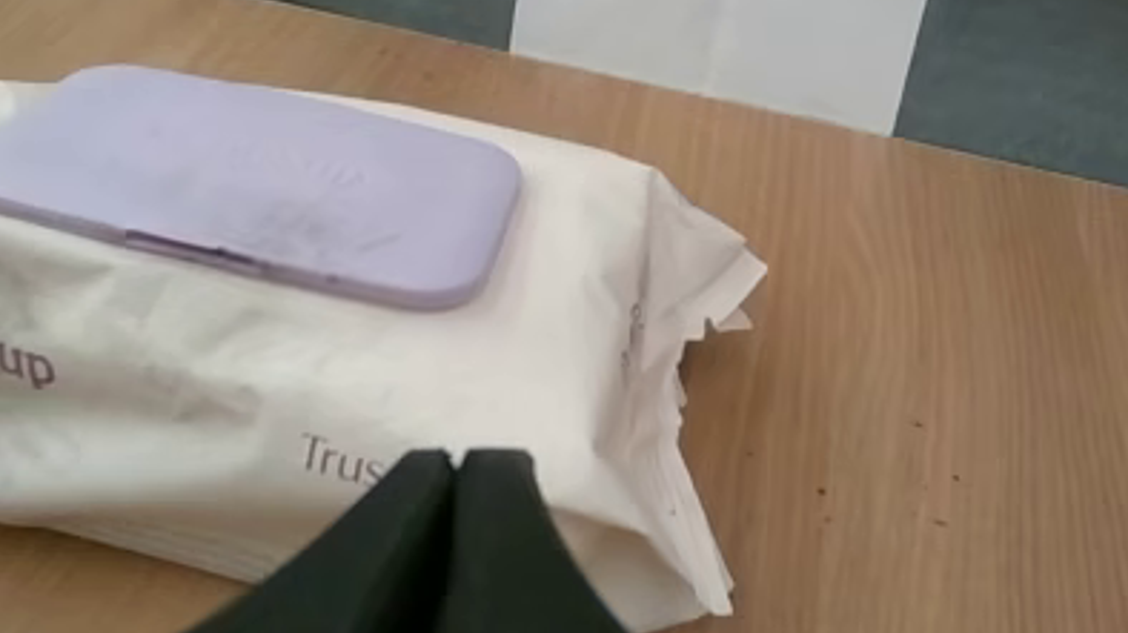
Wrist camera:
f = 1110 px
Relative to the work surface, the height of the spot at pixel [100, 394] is 46 mm.
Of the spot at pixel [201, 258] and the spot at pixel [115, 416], the spot at pixel [201, 258] is higher.
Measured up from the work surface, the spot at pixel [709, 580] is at 28 mm.
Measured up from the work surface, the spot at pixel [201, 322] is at 64 mm.
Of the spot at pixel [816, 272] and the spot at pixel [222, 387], the spot at pixel [816, 272] is lower.
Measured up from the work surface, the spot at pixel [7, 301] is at 58 mm.
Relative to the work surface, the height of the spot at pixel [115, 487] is 31 mm.
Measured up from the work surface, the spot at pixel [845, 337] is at 0 mm.
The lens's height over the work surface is 212 mm.
